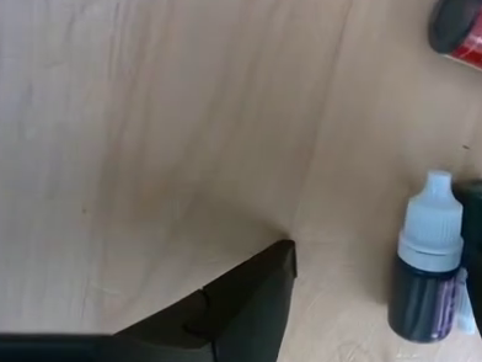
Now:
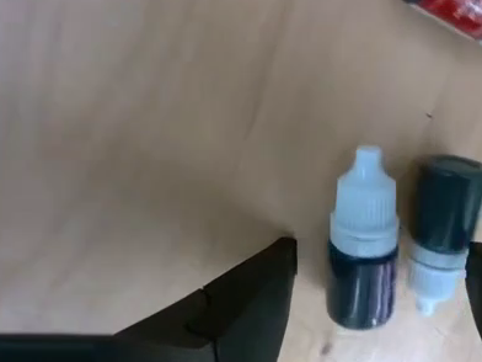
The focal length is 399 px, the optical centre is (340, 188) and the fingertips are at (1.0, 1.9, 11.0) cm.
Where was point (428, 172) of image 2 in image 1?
[465, 196]
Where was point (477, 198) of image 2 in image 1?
out of view
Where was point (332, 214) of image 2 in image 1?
[401, 232]
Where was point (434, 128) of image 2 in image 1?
[471, 157]
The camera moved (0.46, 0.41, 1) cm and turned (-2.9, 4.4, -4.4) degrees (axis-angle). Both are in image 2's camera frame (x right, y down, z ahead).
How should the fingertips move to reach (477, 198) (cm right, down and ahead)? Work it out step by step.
In image 1: out of view, so can't triangulate
Depth by eye ≈ 10.6 cm
Right of the camera = (x − centre x) × depth / focal length = (477 − 340) × 10.6 / 399 = 3.6 cm
Down from the camera = (y − centre y) × depth / focal length = (198 − 188) × 10.6 / 399 = 0.3 cm
From the fingertips = (right, down, depth) − fingertips = (3.6, 0.3, 10.6) − (1.0, 1.9, 11.0) = (2.6, -1.6, -0.4) cm
Between the fingers? maybe
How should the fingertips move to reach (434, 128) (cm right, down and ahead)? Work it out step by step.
In image 1: (471, 157)
Lens distortion: small
Without the rotation = (471, 157) rotated by (2.9, -4.4, 4.4) degrees = (441, 146)
Disparity in y = 146 − 128 = 18 px
Pixels from centre = 146 − 188 = -42 px
Depth = (focal length × move down − pixels from centre × move ahead) / disparity = (399 × 0.41 − (-42) × 1) / 18 = (163.59 − (-42)) / 18 = 205.59 / 18 = 11.4 cm
Right of the camera = (x − centre x) × depth / focal length = (434 − 340) × 11.4 / 399 = 2.7 cm
Down from the camera = (y − centre y) × depth / focal length = (128 − 188) × 11.4 / 399 = -1.7 cm
From the fingertips = (right, down, depth) − fingertips = (2.7, -1.7, 11.4) − (1.0, 1.9, 11.0) = (1.7, -3.6, 0.4) cm
Between the fingers? no
